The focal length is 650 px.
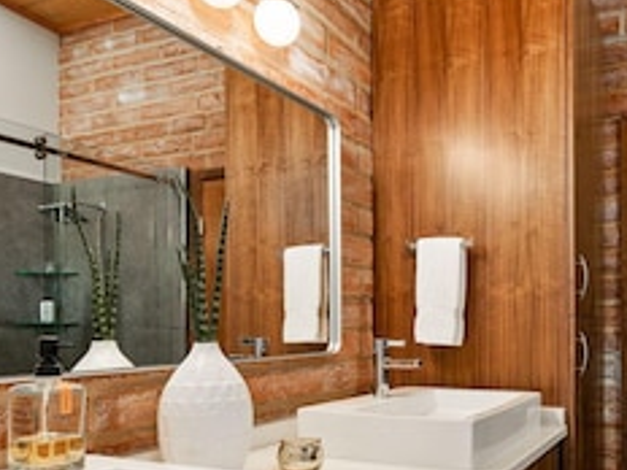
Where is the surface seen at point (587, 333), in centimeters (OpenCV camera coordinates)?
(97, 34, 209)

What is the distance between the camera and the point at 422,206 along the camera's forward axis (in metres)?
2.21

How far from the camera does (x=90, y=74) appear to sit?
1.41 meters

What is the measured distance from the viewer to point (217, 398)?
127cm

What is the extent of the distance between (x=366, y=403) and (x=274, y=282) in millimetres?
453

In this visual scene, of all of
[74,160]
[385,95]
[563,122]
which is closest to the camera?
[74,160]

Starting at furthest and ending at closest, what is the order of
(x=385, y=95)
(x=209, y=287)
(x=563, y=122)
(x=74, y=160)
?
(x=385, y=95) > (x=563, y=122) > (x=209, y=287) > (x=74, y=160)

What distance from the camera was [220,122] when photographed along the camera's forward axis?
5.52 feet

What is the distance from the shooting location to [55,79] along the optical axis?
1.36 meters

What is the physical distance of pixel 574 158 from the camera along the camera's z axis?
1.96m

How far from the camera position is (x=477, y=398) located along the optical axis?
1915 mm

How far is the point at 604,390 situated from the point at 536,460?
83 centimetres

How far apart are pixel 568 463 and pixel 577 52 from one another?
1292 mm

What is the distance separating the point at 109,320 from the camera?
4.51 feet

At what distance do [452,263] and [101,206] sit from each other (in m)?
1.07

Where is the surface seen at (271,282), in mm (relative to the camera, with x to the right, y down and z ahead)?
(-87, 139, 1810)

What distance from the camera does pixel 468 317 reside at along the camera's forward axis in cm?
209

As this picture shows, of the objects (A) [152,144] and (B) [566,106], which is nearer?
(A) [152,144]

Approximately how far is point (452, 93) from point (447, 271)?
0.60 m

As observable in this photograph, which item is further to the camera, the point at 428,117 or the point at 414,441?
the point at 428,117

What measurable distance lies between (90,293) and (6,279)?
153mm

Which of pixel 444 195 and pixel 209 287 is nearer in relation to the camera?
pixel 209 287

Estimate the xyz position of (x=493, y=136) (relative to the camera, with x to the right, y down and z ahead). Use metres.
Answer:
(0.60, -0.31, 2.09)
